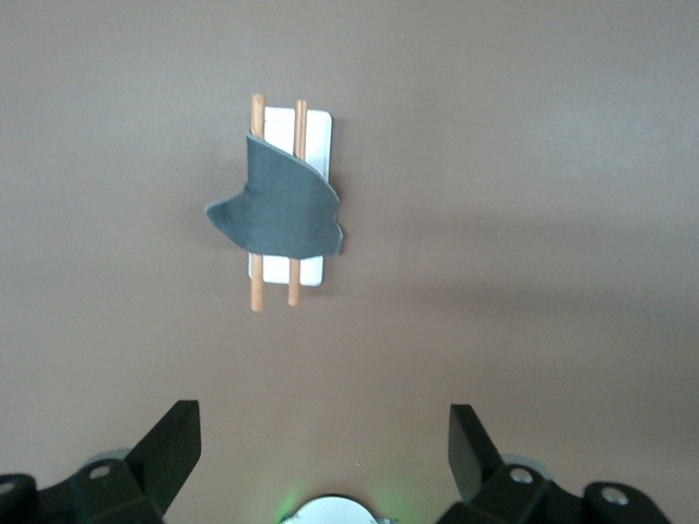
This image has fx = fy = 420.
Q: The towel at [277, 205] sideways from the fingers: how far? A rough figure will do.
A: About 7 centimeters to the left, I think.
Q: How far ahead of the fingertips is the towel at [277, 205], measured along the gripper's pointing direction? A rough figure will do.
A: 32 centimeters.
